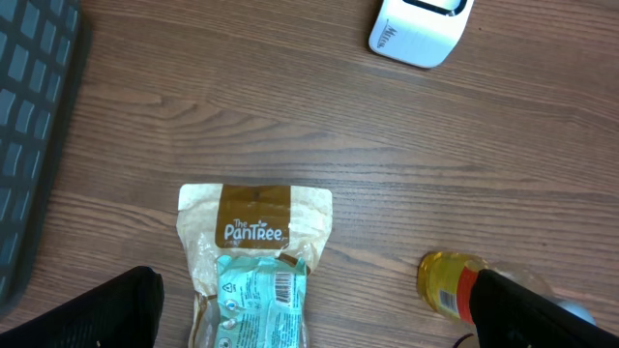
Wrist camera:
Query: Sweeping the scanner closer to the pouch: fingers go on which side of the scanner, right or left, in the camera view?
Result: right
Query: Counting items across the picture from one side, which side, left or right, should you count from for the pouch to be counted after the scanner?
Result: right
